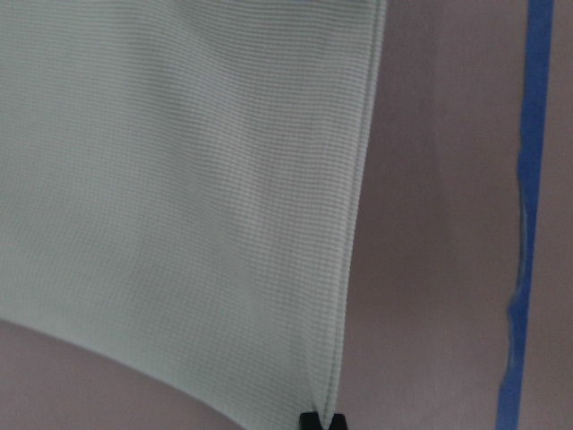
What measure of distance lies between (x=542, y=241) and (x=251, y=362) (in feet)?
0.455

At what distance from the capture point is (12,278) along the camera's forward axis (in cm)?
21.4

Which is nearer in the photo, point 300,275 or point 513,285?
point 300,275

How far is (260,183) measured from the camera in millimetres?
179

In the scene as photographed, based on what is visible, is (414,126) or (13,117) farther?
(13,117)

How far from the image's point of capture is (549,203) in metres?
0.181

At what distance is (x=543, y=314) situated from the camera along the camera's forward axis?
0.187m

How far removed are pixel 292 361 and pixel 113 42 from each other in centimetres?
16.6

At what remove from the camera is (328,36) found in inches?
6.77

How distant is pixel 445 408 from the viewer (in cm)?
20.1

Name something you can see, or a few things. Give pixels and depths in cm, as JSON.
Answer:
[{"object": "cloth", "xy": [178, 178], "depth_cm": 19.4}]

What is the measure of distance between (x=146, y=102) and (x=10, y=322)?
0.141 meters

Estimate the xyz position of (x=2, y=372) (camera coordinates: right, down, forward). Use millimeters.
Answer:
(-162, 90, 233)

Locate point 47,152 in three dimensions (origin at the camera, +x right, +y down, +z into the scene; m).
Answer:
(-0.121, -0.031, 0.207)

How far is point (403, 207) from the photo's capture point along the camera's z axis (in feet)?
0.625

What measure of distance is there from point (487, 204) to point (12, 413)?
0.282 m

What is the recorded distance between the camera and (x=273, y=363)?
17.2cm

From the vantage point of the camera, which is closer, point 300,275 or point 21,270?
point 300,275
